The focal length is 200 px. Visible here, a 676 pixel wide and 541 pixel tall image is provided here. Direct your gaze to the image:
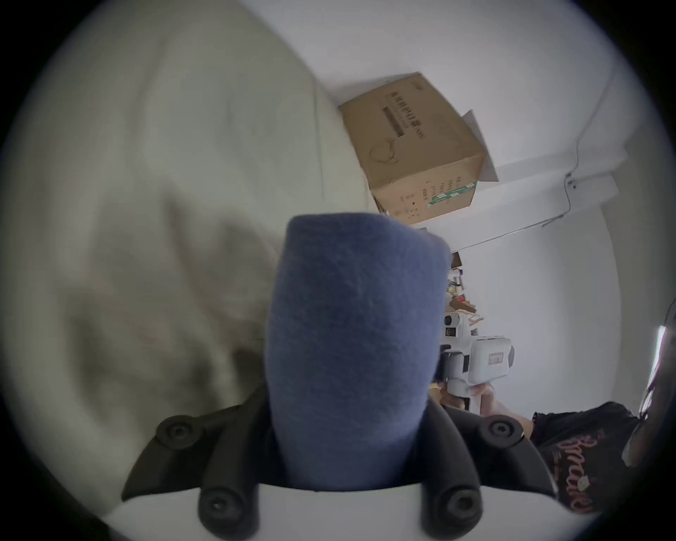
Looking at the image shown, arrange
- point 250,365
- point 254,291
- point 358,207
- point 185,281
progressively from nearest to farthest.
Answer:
1. point 185,281
2. point 250,365
3. point 254,291
4. point 358,207

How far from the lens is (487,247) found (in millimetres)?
2622

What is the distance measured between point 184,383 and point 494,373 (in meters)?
0.346

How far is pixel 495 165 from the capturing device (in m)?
1.497

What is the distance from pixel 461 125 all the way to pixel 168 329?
3.212 feet

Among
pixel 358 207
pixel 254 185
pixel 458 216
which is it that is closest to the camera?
pixel 254 185

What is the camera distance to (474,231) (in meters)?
2.594

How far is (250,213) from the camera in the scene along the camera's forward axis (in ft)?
0.479

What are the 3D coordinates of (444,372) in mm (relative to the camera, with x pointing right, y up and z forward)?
(143, -136, 223)

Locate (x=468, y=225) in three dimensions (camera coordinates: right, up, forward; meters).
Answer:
(2.005, 0.713, 2.624)

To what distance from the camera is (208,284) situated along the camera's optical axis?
0.101 m

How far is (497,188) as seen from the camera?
1738mm

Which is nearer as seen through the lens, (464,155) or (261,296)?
(261,296)

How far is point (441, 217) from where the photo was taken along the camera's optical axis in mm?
2526

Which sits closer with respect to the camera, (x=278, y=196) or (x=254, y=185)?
(x=254, y=185)

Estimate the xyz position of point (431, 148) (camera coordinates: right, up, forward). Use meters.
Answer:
(0.358, 0.475, 0.626)

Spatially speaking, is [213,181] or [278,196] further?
[278,196]

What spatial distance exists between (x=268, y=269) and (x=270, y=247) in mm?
20

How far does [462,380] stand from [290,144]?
0.405 meters

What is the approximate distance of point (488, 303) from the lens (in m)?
2.573

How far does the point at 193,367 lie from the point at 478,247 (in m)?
3.517

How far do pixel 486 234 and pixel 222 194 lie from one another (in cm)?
340.8

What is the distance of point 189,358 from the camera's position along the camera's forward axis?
78mm
